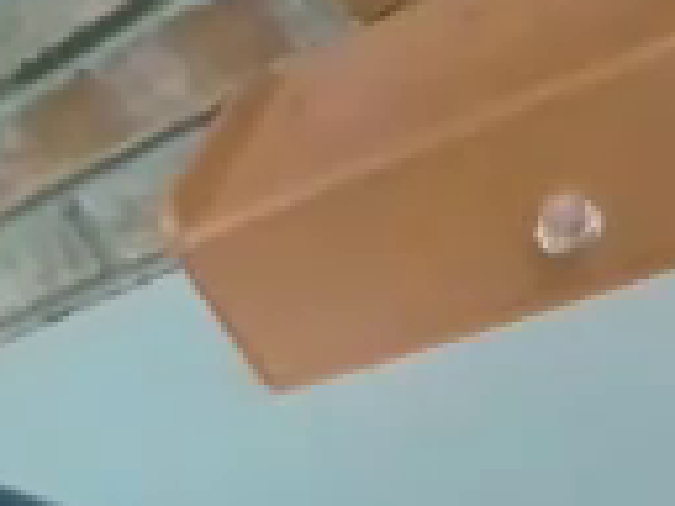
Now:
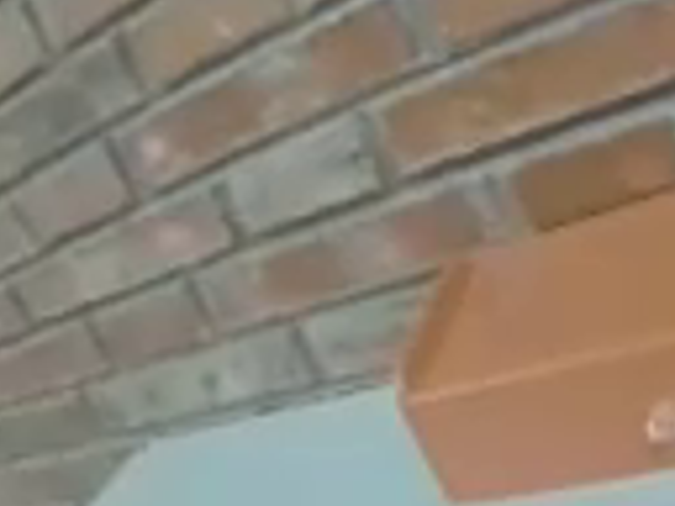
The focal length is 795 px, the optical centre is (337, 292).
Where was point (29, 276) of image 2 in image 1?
out of view
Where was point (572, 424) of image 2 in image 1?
[427, 244]
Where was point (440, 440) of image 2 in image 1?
[239, 292]
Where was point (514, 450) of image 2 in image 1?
[348, 296]
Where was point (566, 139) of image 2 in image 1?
out of view
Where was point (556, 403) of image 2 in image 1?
[399, 212]
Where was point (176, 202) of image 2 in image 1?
out of view
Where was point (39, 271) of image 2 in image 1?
out of view
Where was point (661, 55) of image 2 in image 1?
out of view
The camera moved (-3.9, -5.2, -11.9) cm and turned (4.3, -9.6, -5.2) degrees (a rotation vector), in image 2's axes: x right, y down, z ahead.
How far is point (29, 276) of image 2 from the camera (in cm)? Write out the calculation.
Same point in image 1: out of view, so can't triangulate
Depth by eye ≈ 63.6 cm
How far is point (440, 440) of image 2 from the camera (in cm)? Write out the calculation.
Same point in image 1: (239, 292)
Lens distortion: small
Without the rotation = (239, 292) rotated by (-4.3, 9.6, 5.2) degrees = (370, 349)
Shift in y = 349 - 440 = -91 px
Pixels from centre = 349 - 292 = 57 px
Depth = (focal length · move down - pixels from centre · move ahead) / shift = (795 · (-5.2) - 57 · (-11.9)) / (-91) = (-4134 - (-678.3)) / (-91) = -3455.7 / (-91) = 38.0 cm
